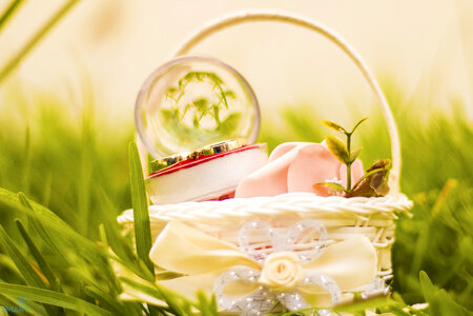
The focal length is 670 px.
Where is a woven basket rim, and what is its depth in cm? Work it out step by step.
Pixel: (275, 208)
Endpoints: (118, 218), (412, 203)
Size in pixels = sqrt((412 - 118)^2 + (218 - 203)^2) = 294 px
True size: about 10.8 cm
Distance = focal length * true size / size in pixels = 670 * 10.8 / 294 = 24.6 cm
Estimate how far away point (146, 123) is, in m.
0.318
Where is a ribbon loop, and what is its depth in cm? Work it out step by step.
Pixel: (306, 239)
Endpoints: (281, 250), (326, 232)
Size in pixels = sqrt((326 - 281)^2 + (250 - 232)^2) = 48 px
True size: about 1.8 cm
Distance = focal length * true size / size in pixels = 670 * 1.8 / 48 = 25.1 cm
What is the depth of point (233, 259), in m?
0.246
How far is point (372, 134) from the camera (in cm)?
44.3
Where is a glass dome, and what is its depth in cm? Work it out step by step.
Pixel: (194, 106)
Endpoints: (135, 115), (255, 98)
Size in pixels = sqrt((255 - 135)^2 + (115 - 98)^2) = 121 px
True size: about 5.8 cm
Distance = focal length * true size / size in pixels = 670 * 5.8 / 121 = 32.1 cm
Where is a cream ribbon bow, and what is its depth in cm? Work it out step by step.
Pixel: (249, 265)
Endpoints: (150, 257), (375, 270)
Size in pixels = sqrt((375 - 150)^2 + (270 - 257)^2) = 225 px
True size: about 8.3 cm
Distance = focal length * true size / size in pixels = 670 * 8.3 / 225 = 24.7 cm
